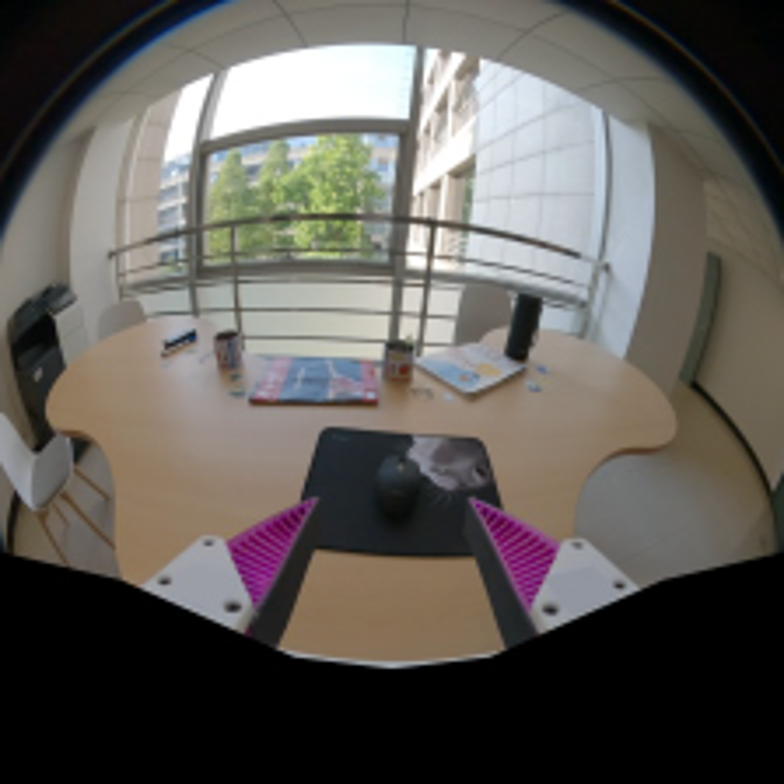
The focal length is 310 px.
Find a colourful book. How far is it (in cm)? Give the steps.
Pixel: (313, 379)
Edge pixels: (260, 381), (376, 381)
Apparent size = 376 - 260 = 116 px
Actual size ≈ 27.0 cm
Depth = focal length × actual size / apparent size = 310 × 27.0 / 116 = 72.2 cm
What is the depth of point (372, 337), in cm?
213.9
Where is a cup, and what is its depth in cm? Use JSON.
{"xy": [229, 355], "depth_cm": 68.9}
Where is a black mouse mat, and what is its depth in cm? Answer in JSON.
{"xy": [351, 470], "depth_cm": 46.8}
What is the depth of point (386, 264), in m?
1.911
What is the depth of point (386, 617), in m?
0.272
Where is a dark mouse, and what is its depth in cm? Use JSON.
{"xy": [400, 495], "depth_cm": 39.5}
